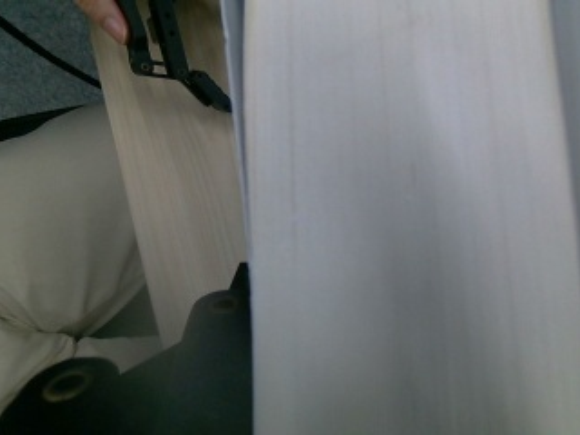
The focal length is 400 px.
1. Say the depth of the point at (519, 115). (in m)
Around 0.062 metres.
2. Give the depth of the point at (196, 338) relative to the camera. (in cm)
Around 7.3 centimetres.
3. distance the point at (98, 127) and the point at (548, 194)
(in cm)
Around 38.1 centimetres.
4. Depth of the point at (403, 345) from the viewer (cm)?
Around 6.1 centimetres.
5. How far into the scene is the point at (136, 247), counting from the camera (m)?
Around 0.382 metres.
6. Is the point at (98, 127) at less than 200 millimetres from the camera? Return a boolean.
False
